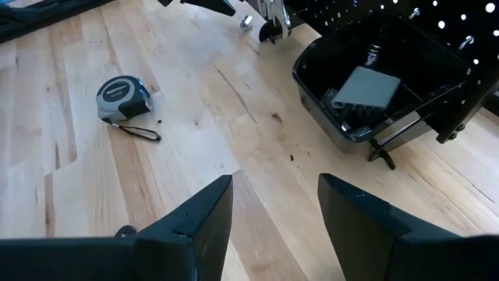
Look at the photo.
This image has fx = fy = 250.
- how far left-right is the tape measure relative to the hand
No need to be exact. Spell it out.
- Left eighteen centimetres
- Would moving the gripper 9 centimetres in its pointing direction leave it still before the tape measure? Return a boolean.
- True
